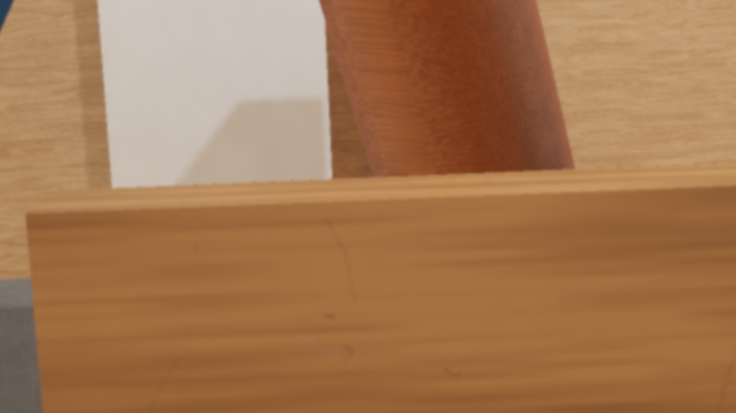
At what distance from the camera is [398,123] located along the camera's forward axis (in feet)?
1.892

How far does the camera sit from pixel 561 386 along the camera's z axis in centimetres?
32.7

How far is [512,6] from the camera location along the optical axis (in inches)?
22.13

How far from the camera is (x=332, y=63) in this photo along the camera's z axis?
298.2 cm

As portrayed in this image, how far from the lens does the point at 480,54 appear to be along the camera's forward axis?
1.837 ft

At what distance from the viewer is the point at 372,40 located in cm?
55.9

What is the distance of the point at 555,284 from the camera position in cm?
32.2

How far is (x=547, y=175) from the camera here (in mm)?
333
